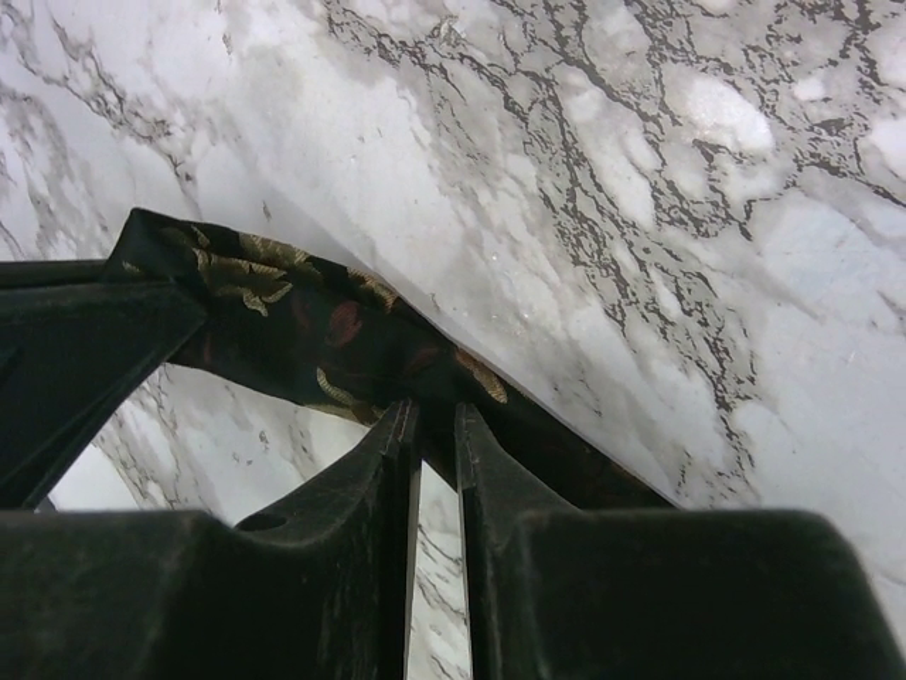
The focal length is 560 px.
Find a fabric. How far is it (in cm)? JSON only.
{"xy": [303, 329], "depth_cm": 14.6}
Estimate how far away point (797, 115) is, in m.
0.11
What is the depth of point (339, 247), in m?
0.17
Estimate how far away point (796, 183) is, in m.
0.11
